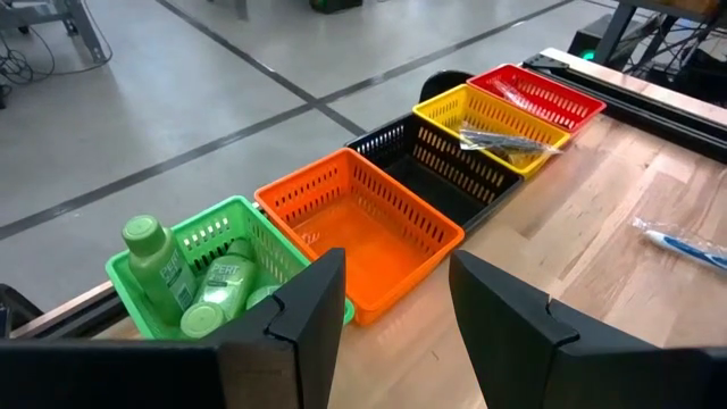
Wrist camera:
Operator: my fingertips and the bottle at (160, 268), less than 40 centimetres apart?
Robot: Yes.
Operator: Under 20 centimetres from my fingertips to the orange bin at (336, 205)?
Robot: No.
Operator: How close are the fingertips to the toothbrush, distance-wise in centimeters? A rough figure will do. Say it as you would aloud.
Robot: Forty-one centimetres.
